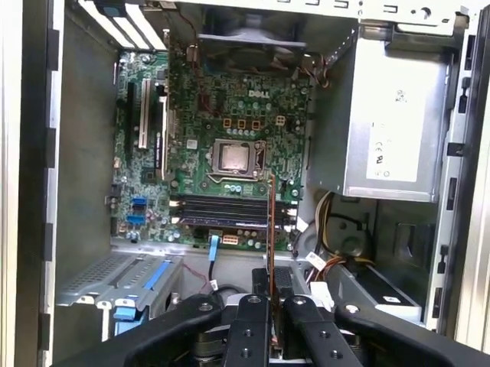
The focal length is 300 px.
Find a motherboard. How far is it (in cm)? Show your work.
Location: (204, 137)
Edges: (115, 140), (303, 155)
Size in the image = √((303 - 115)² + (155 - 140)²) = 189 px
Physical size ≈ 24.4 cm
Distance = focal length · physical size / size in the image = 300 · 24.4 / 189 = 38.7 cm
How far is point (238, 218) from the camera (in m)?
0.392
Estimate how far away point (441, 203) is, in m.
0.246
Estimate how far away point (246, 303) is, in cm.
11.7
